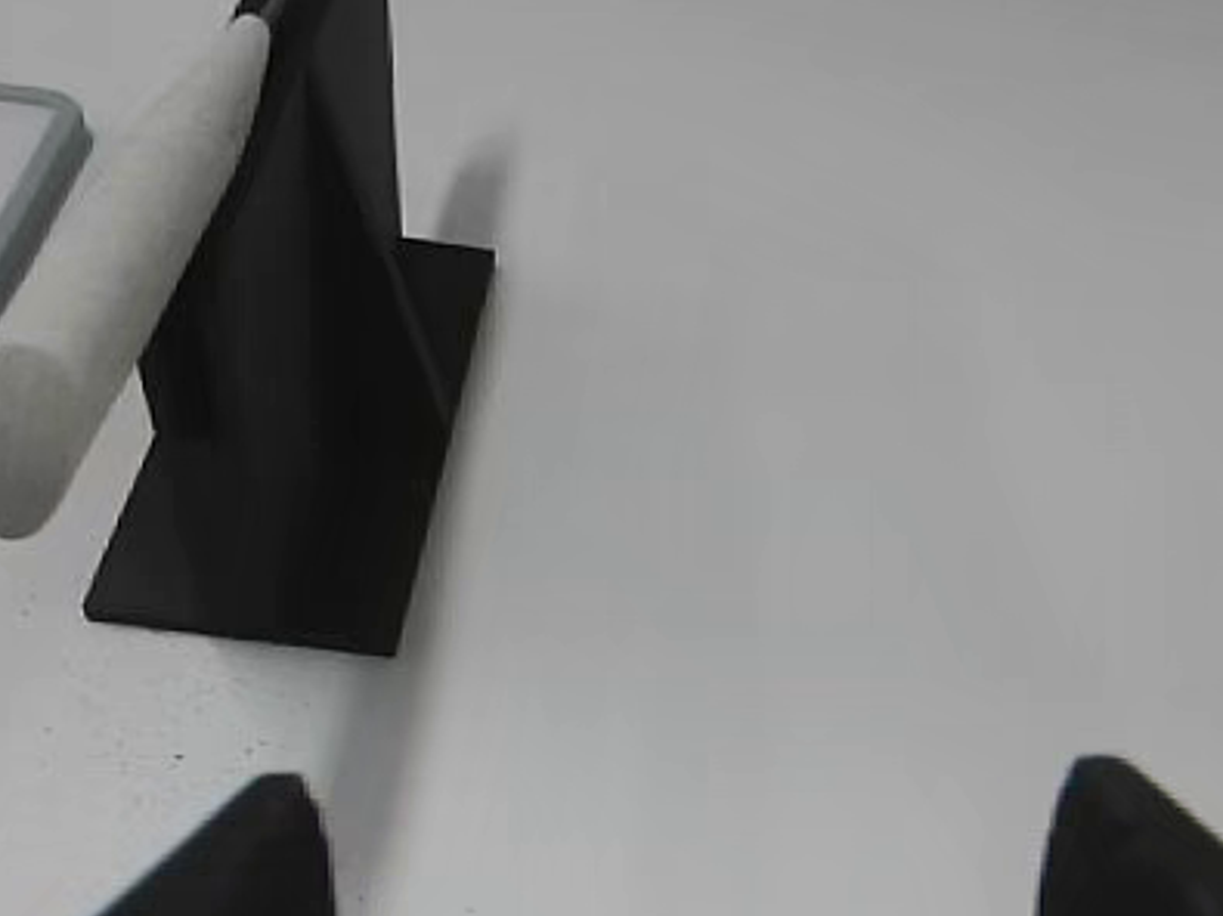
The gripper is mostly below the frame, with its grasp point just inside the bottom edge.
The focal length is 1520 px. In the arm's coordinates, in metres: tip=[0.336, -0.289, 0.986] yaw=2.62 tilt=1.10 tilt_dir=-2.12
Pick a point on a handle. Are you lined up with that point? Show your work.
Handle: pixel (106, 289)
Going straight down, the gripper lands: below the picture
Gap right in the picture ≈ -0.093 m
Gap up in the picture ≈ 0.146 m
Picture right, in the arm's axes = (cos(yaw), sin(yaw)) = (cos(2.62), sin(2.62)) = (-0.867, 0.498)
Picture up, in the arm's axes = (-sin(yaw), cos(yaw)) = (-0.498, -0.867)
Move = gap right × picture right + gap up × picture up = -0.093 × (-0.867, 0.498) + 0.146 × (-0.498, -0.867) = (0.008, -0.173) m
New position = tip + move = (0.336, -0.289) + (0.008, -0.173) = (0.344, -0.462) m
Length of the move = √(0.008² + (-0.173)²) = 0.173 m
Lined up (within 0.02 m)? 0.173 ≥ 0.02, so no
